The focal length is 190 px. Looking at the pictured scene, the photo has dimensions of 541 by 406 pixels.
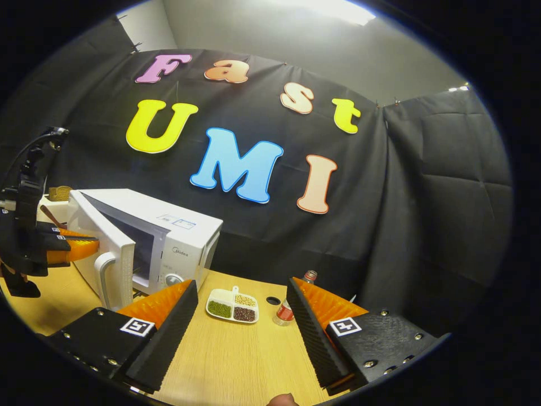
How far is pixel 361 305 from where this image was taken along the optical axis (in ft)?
1.964

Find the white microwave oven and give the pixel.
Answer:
[151,237]

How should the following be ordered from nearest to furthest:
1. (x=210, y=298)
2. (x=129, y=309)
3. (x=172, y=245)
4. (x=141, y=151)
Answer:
(x=129, y=309) < (x=172, y=245) < (x=210, y=298) < (x=141, y=151)

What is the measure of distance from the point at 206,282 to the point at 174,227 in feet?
0.993

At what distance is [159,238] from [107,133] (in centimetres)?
80.1

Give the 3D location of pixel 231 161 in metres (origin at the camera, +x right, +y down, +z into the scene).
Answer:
(-0.161, -0.199, 0.724)

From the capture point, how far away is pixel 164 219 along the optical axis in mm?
366

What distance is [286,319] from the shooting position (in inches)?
15.13

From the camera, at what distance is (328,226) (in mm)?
797

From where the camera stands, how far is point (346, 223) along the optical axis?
796 mm

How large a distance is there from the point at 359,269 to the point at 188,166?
38.43 inches

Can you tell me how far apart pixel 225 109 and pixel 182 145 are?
27.6 centimetres

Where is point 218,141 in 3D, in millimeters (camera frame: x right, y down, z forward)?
(-214, -302, 709)

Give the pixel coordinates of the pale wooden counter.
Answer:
[242,361]

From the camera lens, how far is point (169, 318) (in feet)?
0.235

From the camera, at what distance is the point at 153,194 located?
0.654 meters

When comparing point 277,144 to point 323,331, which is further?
point 277,144

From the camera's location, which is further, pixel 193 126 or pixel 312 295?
pixel 193 126

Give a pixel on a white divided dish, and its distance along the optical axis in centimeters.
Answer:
[232,305], 41.6 centimeters

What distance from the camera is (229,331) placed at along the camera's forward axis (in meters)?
0.311
